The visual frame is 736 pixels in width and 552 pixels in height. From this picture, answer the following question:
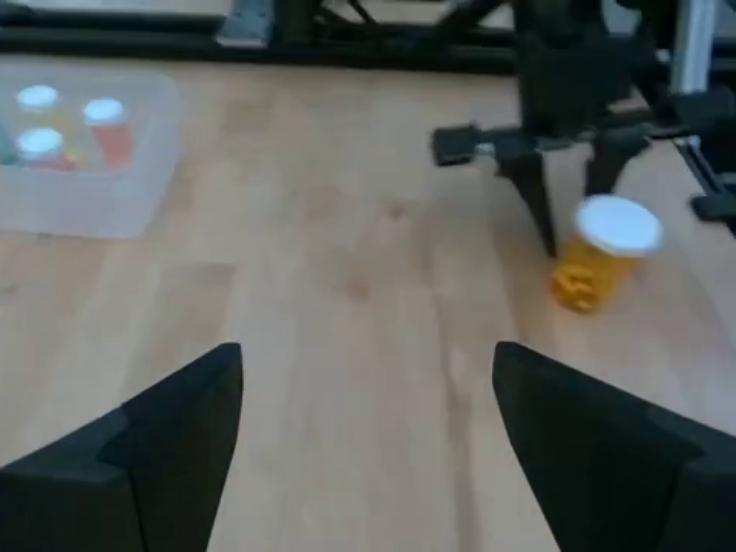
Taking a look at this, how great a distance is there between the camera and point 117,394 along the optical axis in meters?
0.27

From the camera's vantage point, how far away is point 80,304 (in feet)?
1.01

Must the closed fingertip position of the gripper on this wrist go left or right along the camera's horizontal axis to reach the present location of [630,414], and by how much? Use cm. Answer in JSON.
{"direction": "right", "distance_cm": 3.7}

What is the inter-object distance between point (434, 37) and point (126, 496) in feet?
1.79

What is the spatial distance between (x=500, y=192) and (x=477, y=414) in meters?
0.20

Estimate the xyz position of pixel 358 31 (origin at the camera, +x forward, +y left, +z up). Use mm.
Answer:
(537, 12, 264)

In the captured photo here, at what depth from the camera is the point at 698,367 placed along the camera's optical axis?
1.044 ft

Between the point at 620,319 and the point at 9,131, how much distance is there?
1.589ft

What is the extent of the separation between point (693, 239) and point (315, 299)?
29.0 centimetres

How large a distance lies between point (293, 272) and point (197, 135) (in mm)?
184

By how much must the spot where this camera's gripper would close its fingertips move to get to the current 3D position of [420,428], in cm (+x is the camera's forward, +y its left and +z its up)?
(16.7, -2.8, -6.4)

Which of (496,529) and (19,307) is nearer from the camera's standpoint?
(496,529)

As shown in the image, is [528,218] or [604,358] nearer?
[604,358]

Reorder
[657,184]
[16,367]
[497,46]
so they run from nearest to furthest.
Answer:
1. [16,367]
2. [657,184]
3. [497,46]

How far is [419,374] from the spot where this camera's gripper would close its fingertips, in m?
0.20

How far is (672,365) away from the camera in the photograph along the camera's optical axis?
1.042 feet

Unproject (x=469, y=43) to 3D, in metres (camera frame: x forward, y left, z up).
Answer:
(0.551, -0.109, 0.253)

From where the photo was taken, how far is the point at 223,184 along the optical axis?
1.296 ft

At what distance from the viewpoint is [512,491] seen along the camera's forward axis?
10.20 inches

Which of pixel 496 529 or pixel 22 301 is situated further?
pixel 22 301

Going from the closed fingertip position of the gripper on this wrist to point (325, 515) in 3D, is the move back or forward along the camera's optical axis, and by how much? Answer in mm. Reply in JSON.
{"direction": "forward", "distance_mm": 132}

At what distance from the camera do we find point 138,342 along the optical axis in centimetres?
29.5

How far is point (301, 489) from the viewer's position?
24.9cm

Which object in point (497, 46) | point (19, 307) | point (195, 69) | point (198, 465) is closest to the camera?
point (198, 465)

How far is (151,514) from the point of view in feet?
0.20

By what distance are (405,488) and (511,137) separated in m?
0.24

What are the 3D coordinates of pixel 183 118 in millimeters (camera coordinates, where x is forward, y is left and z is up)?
(450, 173, 147)
